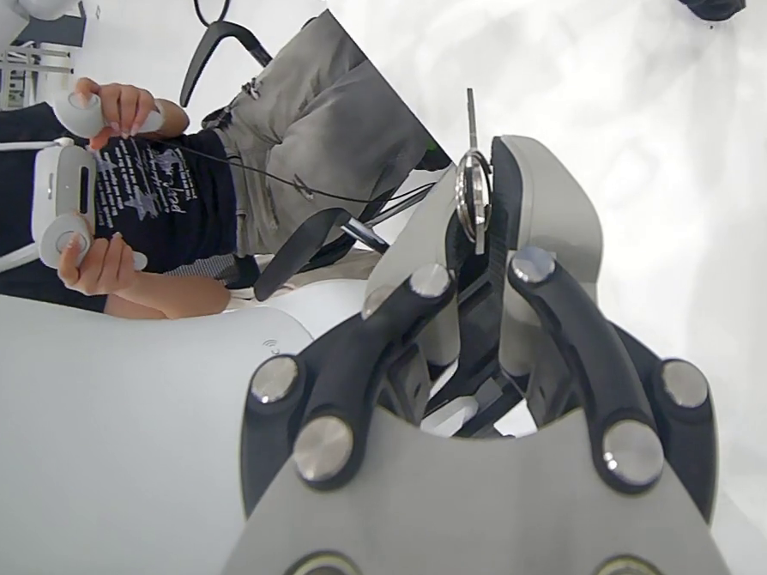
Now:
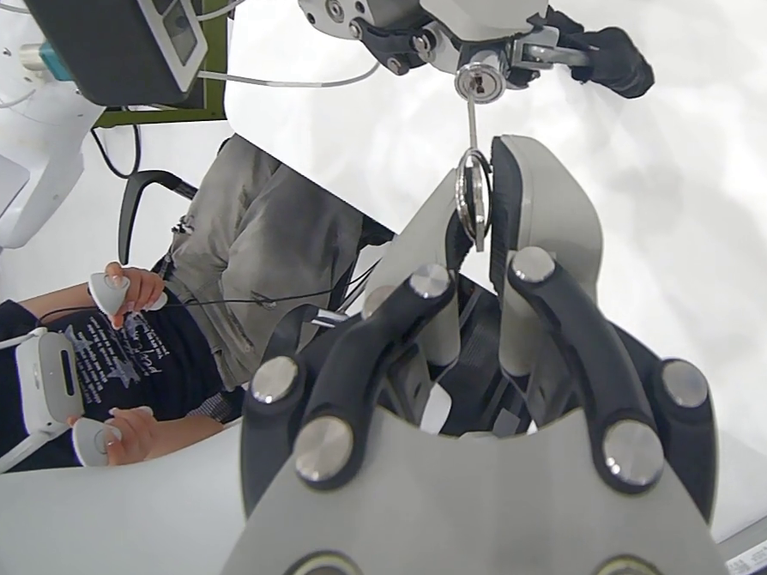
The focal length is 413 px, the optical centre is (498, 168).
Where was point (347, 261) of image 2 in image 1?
[396, 180]
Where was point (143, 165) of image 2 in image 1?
[228, 16]
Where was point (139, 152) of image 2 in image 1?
[228, 2]
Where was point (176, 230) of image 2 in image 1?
[244, 89]
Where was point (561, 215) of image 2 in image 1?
moved
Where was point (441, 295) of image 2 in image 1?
on the gripper
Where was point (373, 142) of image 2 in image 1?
[474, 69]
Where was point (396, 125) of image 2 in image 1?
[507, 58]
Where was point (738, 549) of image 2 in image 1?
out of view
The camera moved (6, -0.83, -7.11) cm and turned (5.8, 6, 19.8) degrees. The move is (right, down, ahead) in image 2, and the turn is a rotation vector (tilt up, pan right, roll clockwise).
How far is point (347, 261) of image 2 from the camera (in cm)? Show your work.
Same point in image 1: (396, 180)
Lens distortion: small
Without the rotation = (396, 180) rotated by (-5.8, -6, -19.8) degrees = (366, 265)
Shift in x = 366 - 347 = 19 px
Pixels from centre = 366 - 498 = -132 px
Depth = (focal length * move right - pixels from centre * move ahead) / shift = (413 * 6 - (-132) * (-7.11)) / 19 = (2478 - 938.52) / 19 = 1539.48 / 19 = 81.0 cm
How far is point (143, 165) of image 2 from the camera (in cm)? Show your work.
Same point in image 1: (228, 16)
Lens distortion: too large to triangulate
Depth ≈ 190.4 cm
